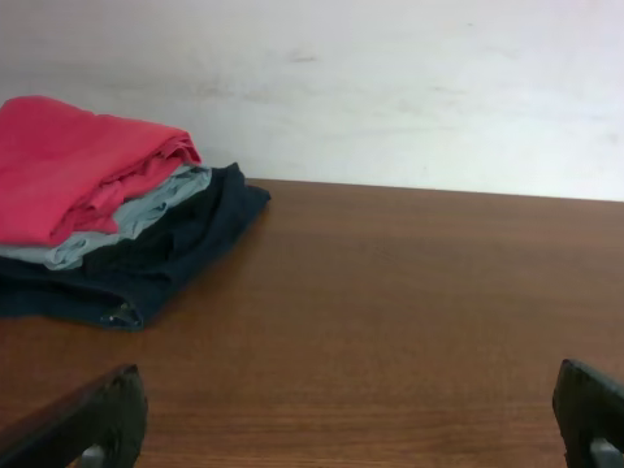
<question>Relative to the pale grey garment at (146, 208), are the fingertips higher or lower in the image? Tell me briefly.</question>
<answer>The fingertips are lower in the image.</answer>
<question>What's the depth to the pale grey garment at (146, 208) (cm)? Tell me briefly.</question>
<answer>Estimated at 40.4 cm.</answer>
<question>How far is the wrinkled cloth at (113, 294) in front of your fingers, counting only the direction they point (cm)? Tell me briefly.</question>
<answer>Something like 20.7 cm.</answer>
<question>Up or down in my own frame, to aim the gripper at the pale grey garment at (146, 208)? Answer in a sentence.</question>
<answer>Move down.</answer>
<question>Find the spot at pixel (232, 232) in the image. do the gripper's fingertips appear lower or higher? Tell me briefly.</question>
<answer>The gripper's fingertips are lower in the image.</answer>
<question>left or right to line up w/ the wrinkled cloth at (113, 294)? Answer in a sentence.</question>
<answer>The answer is left.</answer>
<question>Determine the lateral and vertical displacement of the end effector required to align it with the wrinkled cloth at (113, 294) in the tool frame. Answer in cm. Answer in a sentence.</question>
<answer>Move the gripper 19.1 cm to the left and 11.7 cm down.</answer>
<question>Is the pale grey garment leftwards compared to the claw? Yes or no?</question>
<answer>Yes</answer>
